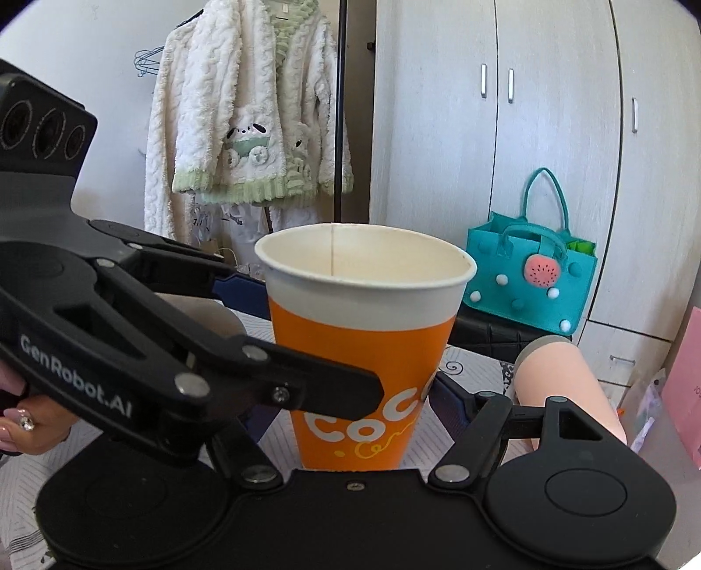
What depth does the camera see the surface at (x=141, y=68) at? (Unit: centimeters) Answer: 91 centimeters
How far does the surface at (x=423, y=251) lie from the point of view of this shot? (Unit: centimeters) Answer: 14 centimeters
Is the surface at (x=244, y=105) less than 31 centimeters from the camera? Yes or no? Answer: no
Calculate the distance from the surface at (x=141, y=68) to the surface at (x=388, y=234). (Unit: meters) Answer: 1.57 meters
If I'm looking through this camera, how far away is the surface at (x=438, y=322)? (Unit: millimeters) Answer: 106 millimeters
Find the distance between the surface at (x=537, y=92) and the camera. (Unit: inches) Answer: 24 inches
